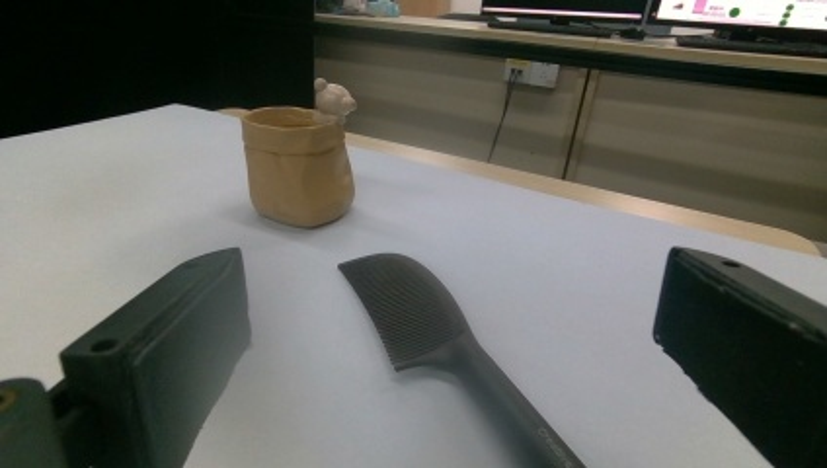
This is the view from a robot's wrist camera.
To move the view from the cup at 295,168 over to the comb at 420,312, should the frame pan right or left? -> Right
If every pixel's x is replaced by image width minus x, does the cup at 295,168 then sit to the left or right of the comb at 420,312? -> Right
